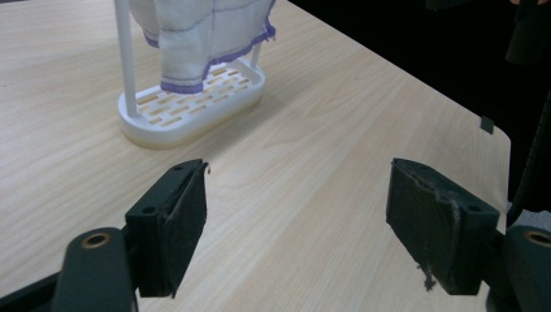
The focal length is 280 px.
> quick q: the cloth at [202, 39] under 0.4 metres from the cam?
Yes.
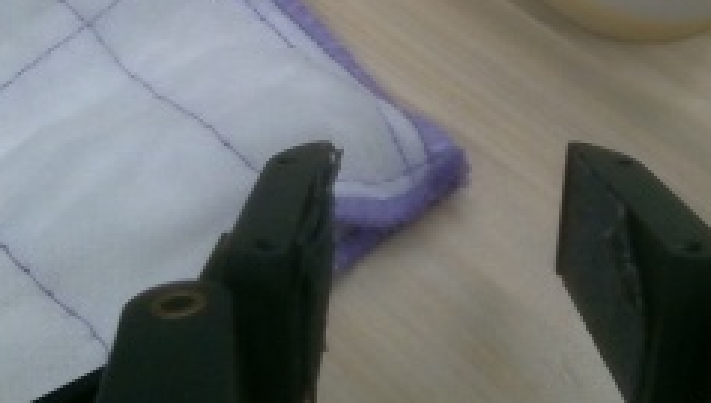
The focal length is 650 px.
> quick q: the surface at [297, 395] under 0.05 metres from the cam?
No.
